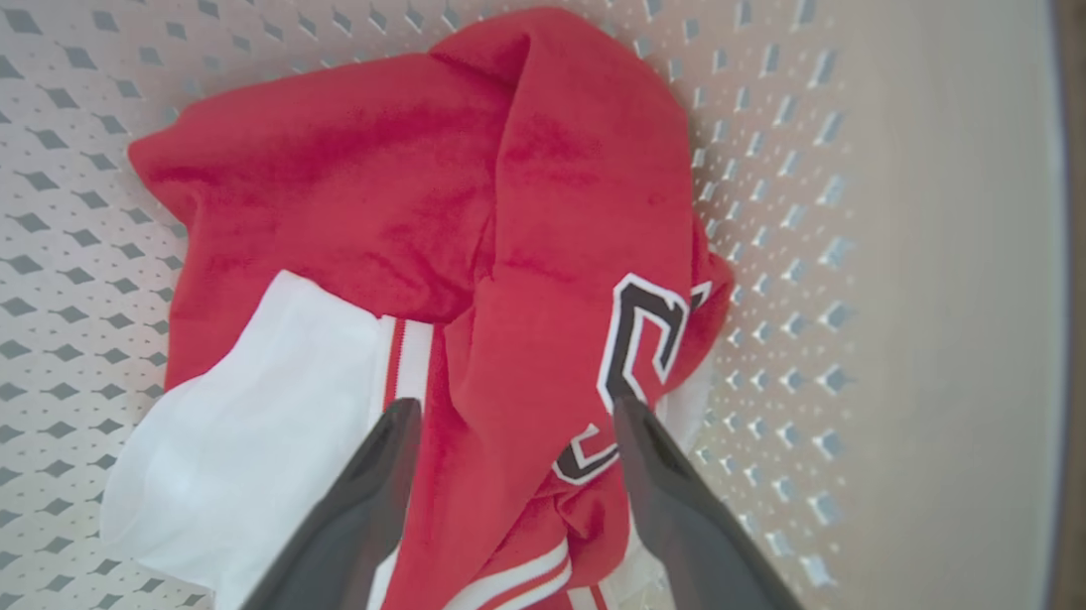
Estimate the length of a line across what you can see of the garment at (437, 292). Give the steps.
Actual size ≈ 18.5 cm
Endpoints: (373, 62), (526, 607)
Apparent size = √((526 − 373)² + (607 − 62)²) = 566 px
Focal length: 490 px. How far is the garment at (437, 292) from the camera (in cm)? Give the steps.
Depth = focal length × actual size ÷ apparent size = 490 × 18.5 ÷ 566 = 16.0 cm
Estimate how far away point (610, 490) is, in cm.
15.7
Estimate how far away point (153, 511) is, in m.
0.183
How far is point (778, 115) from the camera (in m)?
0.114
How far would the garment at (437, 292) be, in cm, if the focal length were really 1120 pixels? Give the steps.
Depth = focal length × actual size ÷ apparent size = 1120 × 18.5 ÷ 566 = 36.6 cm
